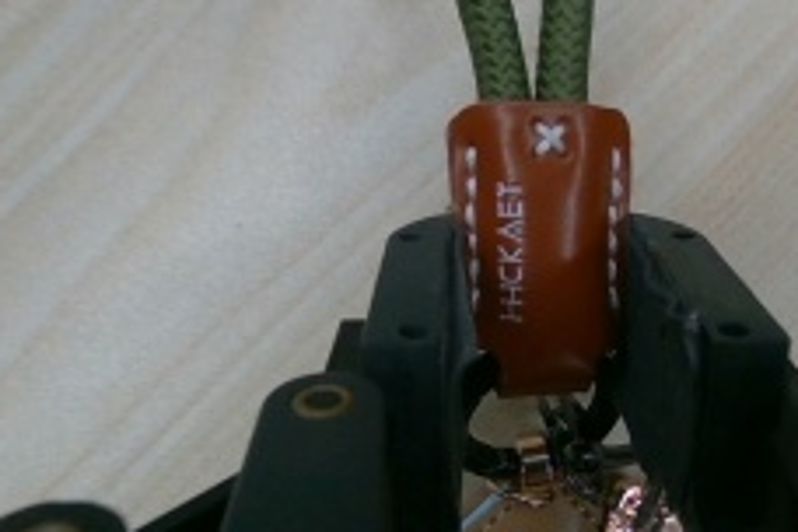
**From where this photo was taken, how far away is the orange tag @ (537, 152)?
(1) 0.043 m
(2) 0.020 m
(3) 0.089 m**
(3)

**Across, is the orange tag @ (537, 152) bigger than 0.04 m?
(1) Yes
(2) No**
(2)

**How long is the orange tag @ (537, 152), measured along its longest visible side?
(1) 0.035 m
(2) 0.057 m
(3) 0.021 m
(4) 0.013 m**
(1)

